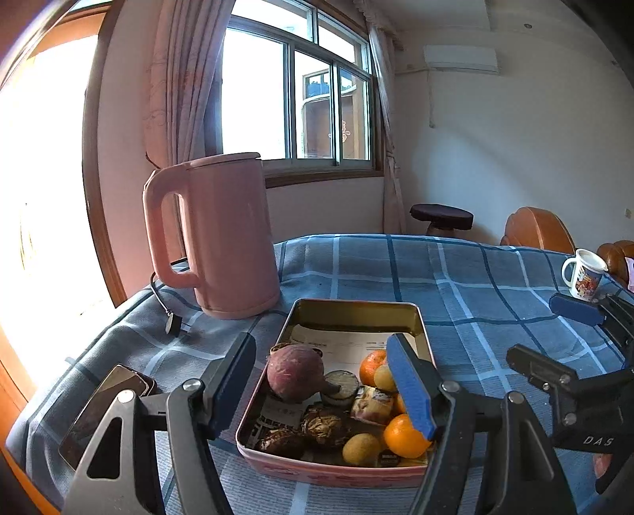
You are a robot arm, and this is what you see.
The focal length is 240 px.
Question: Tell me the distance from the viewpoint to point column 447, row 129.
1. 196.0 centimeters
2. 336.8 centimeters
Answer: 1

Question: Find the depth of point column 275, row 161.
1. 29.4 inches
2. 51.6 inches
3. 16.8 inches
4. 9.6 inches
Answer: 2

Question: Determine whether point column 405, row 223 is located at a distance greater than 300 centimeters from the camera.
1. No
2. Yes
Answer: 1

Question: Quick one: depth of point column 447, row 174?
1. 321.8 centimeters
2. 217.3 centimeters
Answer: 2

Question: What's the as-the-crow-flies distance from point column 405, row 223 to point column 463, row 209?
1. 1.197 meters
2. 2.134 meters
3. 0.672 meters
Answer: 3

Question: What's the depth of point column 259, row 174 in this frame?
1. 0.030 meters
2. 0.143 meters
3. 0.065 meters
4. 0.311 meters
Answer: 4

